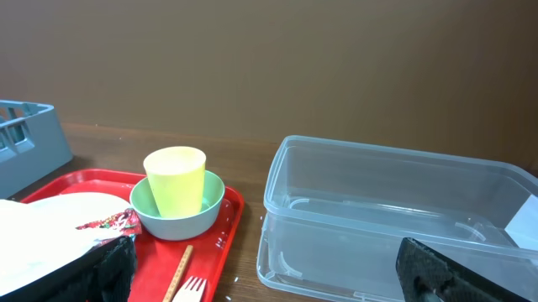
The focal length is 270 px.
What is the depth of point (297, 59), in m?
0.549
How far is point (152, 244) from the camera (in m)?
0.334
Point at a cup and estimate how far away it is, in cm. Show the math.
Position in the image: (174, 164)
Endpoints: (149, 182), (203, 182)
Size in pixels = 203 - 149 = 54 px
Real size ~ 6.5 cm
Distance from the camera = focal length * real size / size in pixels = 270 * 6.5 / 54 = 32.5 cm
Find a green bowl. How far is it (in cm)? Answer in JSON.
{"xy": [169, 229], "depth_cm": 31.9}
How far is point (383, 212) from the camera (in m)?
0.413
